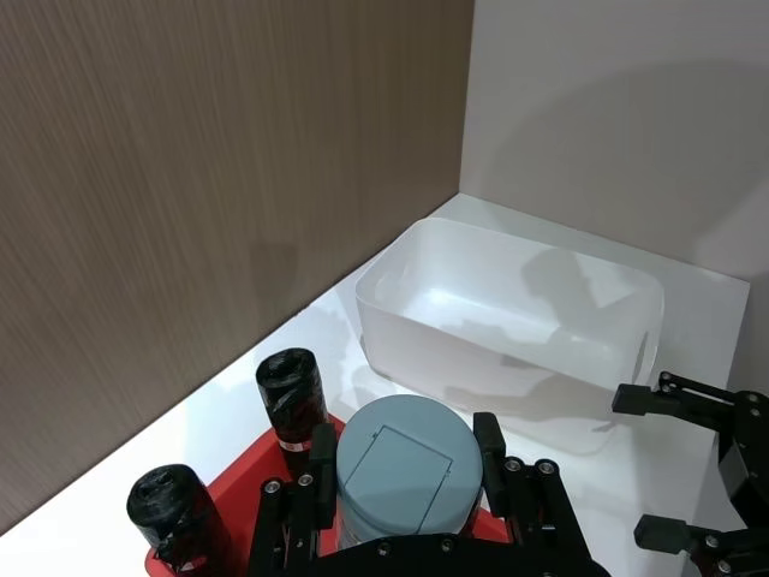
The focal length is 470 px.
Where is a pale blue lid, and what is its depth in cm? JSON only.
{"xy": [403, 463], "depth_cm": 16.4}
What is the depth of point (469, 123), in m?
0.838
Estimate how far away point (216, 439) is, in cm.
50.9
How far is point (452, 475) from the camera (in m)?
0.161
